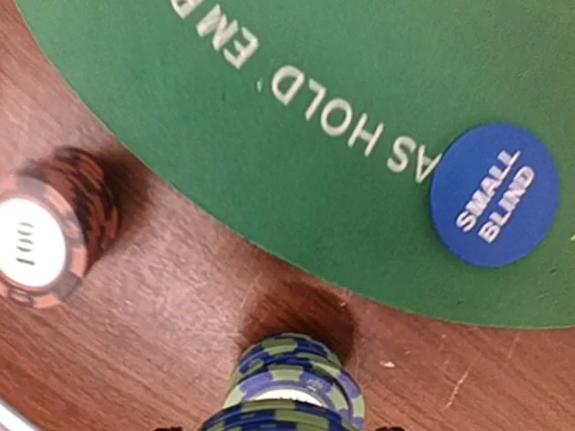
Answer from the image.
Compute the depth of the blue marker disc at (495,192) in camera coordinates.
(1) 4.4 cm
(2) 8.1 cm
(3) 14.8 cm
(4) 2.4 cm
3
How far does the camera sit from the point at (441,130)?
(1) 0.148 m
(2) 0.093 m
1
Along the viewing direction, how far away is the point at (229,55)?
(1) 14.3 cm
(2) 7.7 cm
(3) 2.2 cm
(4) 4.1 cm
1
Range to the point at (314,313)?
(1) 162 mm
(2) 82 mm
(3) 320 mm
1
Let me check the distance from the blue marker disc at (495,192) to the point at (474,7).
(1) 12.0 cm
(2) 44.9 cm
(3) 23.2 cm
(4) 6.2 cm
4
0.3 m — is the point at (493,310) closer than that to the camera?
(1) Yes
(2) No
1
